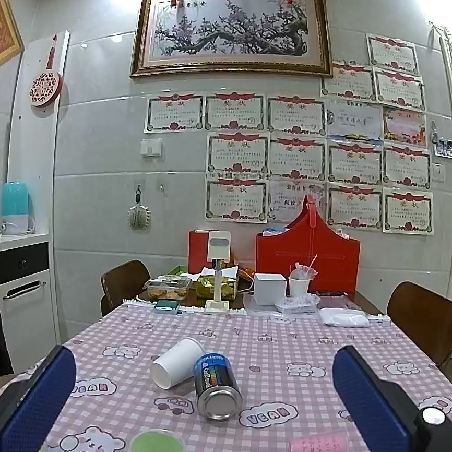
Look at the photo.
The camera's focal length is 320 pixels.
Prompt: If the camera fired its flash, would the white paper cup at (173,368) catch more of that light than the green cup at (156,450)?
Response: no

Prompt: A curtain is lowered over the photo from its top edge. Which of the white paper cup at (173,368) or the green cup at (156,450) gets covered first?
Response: the white paper cup

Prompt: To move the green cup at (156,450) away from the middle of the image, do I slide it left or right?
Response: left

